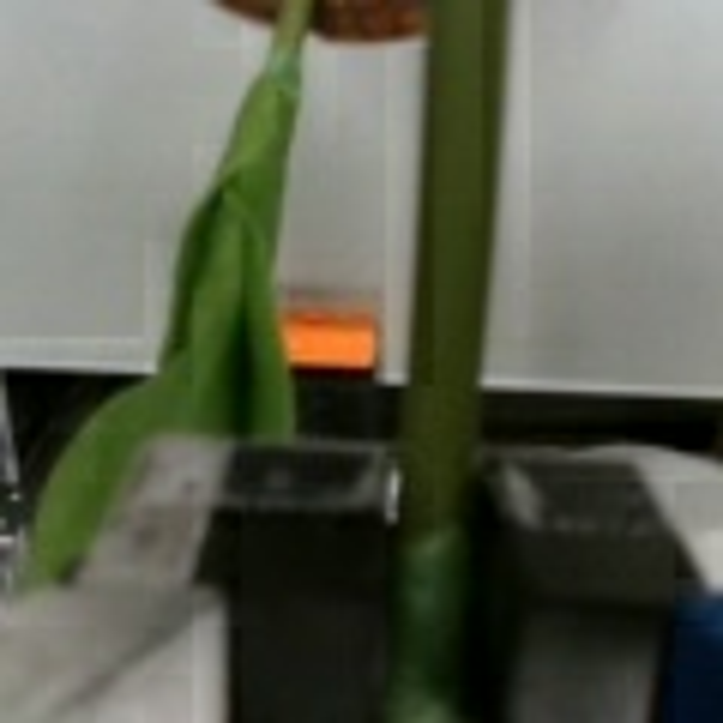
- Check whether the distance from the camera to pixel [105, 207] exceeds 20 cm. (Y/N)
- Y
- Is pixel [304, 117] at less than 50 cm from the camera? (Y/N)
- Y
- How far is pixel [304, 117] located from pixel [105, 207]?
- 7.4 cm
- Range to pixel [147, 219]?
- 31.0 cm
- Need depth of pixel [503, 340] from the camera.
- 32.9 cm
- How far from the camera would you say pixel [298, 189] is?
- 30.5 cm
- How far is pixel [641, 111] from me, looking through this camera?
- 29.1 cm
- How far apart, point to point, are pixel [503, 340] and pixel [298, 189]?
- 9.0 cm
